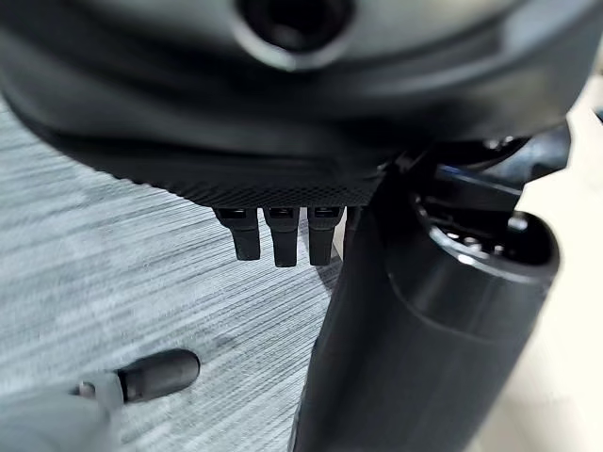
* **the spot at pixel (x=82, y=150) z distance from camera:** 6 cm
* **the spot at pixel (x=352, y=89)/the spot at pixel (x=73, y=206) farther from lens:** The spot at pixel (x=73, y=206)
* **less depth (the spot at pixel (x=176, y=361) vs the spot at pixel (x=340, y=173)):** The spot at pixel (x=340, y=173)
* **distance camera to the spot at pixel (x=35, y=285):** 51 cm
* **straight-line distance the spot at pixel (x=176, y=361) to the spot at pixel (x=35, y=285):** 29 cm
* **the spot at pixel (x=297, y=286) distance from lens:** 65 cm
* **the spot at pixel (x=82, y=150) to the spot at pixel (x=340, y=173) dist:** 5 cm
